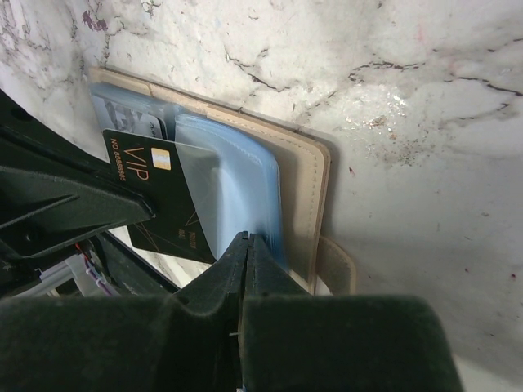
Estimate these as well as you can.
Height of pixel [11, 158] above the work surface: 2.6 inches
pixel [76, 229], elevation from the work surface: 2.2 inches
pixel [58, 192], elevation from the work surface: 2.2 inches
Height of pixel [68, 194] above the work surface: 2.1 inches
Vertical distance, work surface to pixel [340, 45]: 0.0 inches
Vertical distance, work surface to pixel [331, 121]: 0.0 inches
